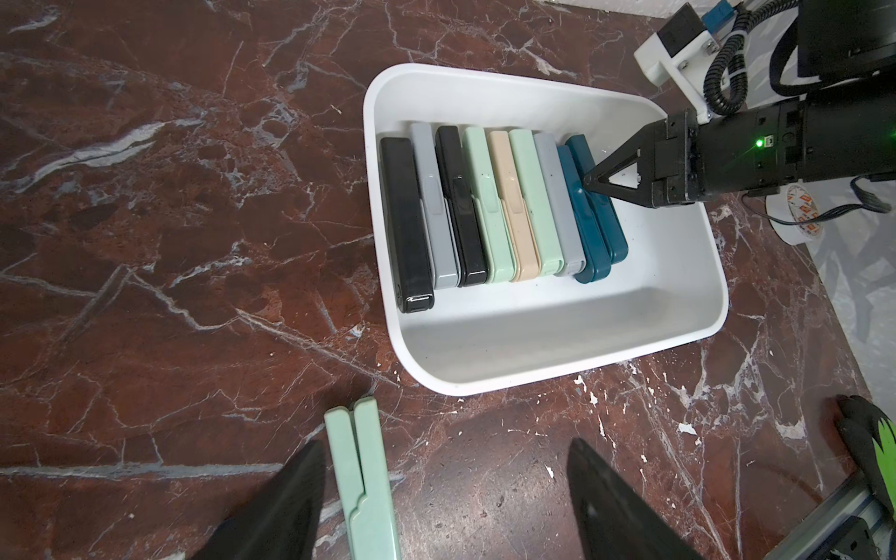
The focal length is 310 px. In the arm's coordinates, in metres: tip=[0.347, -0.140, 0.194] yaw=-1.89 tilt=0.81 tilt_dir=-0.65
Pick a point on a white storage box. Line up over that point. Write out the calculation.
White storage box: at (499, 335)
Where the gripper would land: (379, 409)
Gap right in the image ≈ 0.115 m
Gap up in the image ≈ 0.058 m
Image right, in the arm's axes = (cos(yaw), sin(yaw)) = (cos(-1.89), sin(-1.89)) = (-0.314, -0.949)
Image up, in the arm's axes = (-sin(yaw), cos(yaw)) = (0.949, -0.314)
Move = gap right × image right + gap up × image up = 0.115 × (-0.314, -0.949) + 0.058 × (0.949, -0.314) = (0.019, -0.127) m
Goal = tip + move = (0.347, -0.140) + (0.019, -0.127) = (0.366, -0.267) m
Distance to move = √(0.019² + (-0.127)²) = 0.128 m
Already lined up (within 0.02 m)? 0.128 ≥ 0.02, so no
